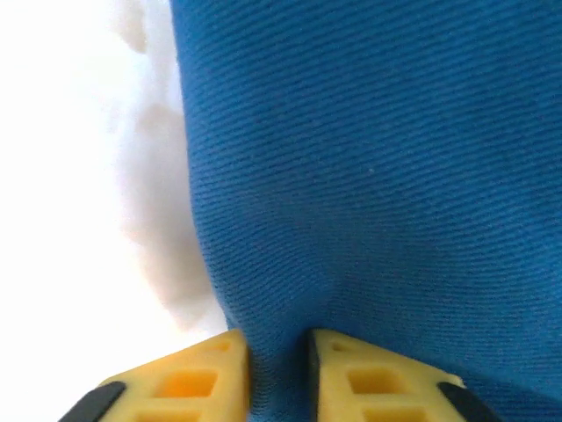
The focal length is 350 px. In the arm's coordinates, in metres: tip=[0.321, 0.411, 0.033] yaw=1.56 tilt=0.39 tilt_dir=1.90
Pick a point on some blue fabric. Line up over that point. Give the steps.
Blue fabric: at (375, 140)
Going straight down, the gripper lands at: (283, 345)
Error right in the picture ≈ 0.013 m
Error up in the picture ≈ 0.055 m
Picture right, in the arm's axes = (cos(yaw), sin(yaw)) = (cos(1.56), sin(1.56)) = (0.011, 1.000)
Picture up, in the arm's axes = (-sin(yaw), cos(yaw)) = (-1.000, 0.011)
Move = error right × picture right + error up × picture up = 0.013 × (0.011, 1.000) + 0.055 × (-1.000, 0.011) = (-0.055, 0.014) m
New position = tip + move = (0.321, 0.411) + (-0.055, 0.014) = (0.266, 0.425) m
Length of the move = √((-0.055)² + 0.014²) = 0.057 m
Lined up already (within 0.02 m)? 0.057 ≥ 0.02, so no
